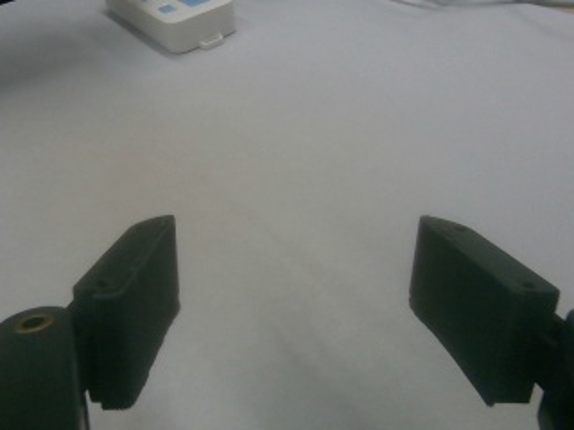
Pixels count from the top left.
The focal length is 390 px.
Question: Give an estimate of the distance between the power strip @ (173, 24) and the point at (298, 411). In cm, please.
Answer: Just about 30.9 centimetres.

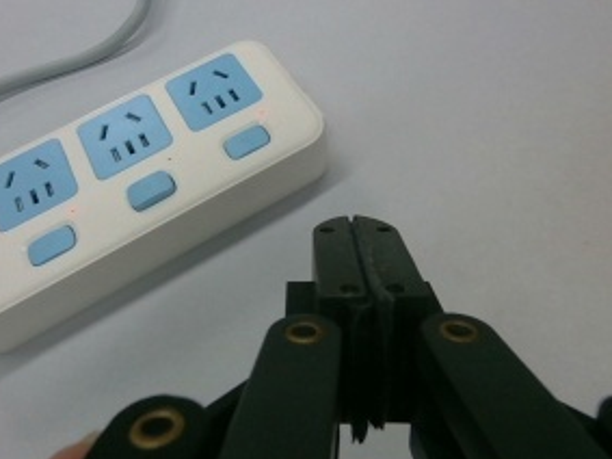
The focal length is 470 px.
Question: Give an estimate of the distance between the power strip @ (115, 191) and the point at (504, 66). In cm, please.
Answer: Just about 19.6 centimetres.

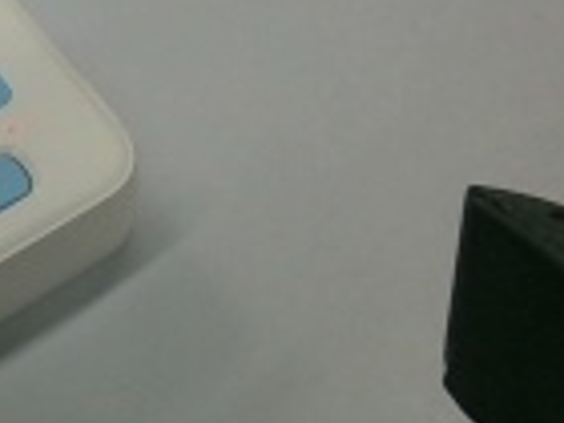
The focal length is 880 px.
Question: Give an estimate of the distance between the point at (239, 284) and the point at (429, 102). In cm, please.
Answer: Just about 7.4 centimetres.

